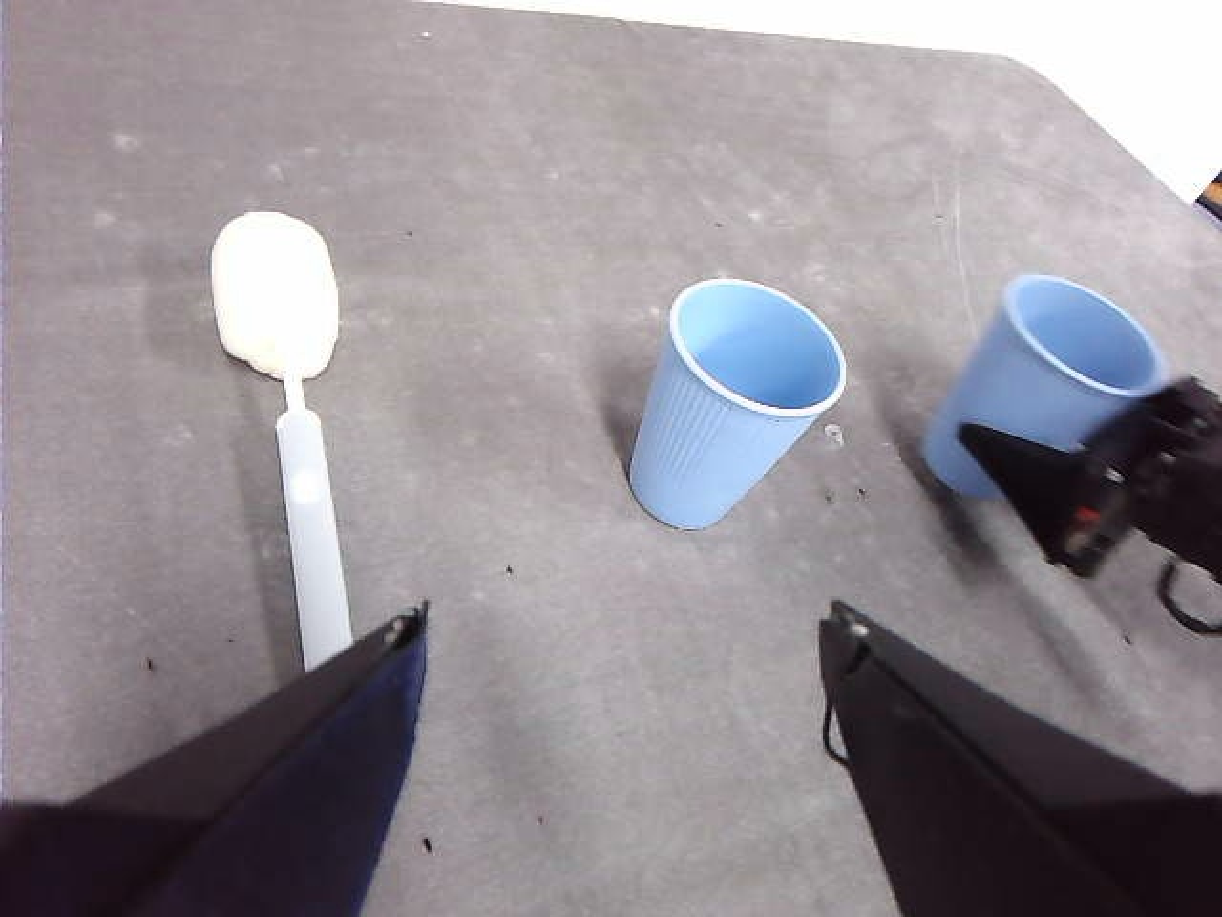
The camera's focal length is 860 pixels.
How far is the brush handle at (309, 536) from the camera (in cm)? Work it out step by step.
True span ≈ 1.8 cm
Edges: (291, 539), (336, 534)
Span in pixels = sqrt((336 - 291)^2 + (539 - 534)^2) = 45 px
Depth = focal length * true span / span in pixels = 860 * 1.8 / 45 = 34.4 cm
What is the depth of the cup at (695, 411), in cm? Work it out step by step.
True span ≈ 11.7 cm
Edges: (630, 478), (800, 304)
Span in pixels = sqrt((800 - 630)^2 + (478 - 304)^2) = 243 px
Depth = focal length * true span / span in pixels = 860 * 11.7 / 243 = 41.4 cm
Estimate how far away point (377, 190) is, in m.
0.54
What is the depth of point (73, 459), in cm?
36.7
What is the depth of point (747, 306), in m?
0.41
